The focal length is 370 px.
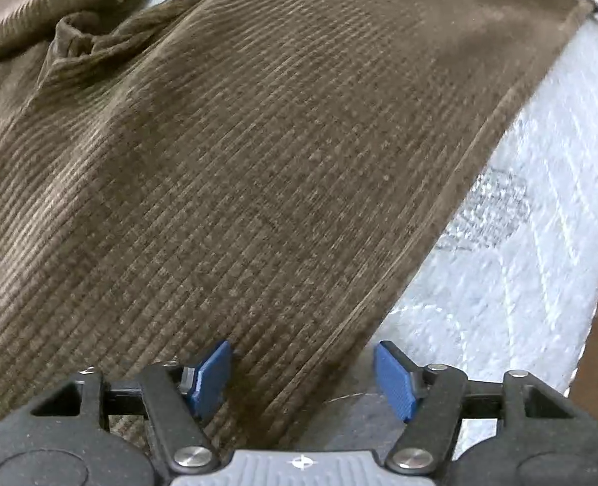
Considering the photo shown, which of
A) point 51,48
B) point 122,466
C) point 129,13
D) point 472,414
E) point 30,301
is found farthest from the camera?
point 129,13

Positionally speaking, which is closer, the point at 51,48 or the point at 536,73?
the point at 51,48

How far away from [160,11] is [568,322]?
1.210 feet

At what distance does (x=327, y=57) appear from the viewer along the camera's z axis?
239 mm

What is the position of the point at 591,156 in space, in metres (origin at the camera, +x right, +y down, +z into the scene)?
(0.255, -0.080, 0.248)

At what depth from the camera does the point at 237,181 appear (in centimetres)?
19.6

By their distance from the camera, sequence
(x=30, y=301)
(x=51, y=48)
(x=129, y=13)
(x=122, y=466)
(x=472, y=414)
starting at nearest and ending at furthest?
(x=122, y=466)
(x=472, y=414)
(x=30, y=301)
(x=51, y=48)
(x=129, y=13)

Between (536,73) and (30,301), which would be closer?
(30,301)

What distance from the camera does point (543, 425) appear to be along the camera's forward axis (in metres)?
0.06

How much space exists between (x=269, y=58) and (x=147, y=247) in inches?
5.83

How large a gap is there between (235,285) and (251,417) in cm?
6.3

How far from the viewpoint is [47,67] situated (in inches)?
7.94

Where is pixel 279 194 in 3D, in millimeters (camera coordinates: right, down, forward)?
(-10, -26, 197)

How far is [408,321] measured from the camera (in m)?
0.18

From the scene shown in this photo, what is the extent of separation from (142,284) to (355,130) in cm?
14.9

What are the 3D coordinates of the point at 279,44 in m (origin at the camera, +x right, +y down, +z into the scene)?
(-0.014, -0.140, 0.238)

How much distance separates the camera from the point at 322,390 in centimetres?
16.1

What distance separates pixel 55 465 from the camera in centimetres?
4.6

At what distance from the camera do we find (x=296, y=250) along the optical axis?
188mm

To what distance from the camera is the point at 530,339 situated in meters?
0.19

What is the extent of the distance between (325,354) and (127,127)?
16.6 cm

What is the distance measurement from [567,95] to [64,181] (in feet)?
1.36

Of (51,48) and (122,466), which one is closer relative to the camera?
(122,466)
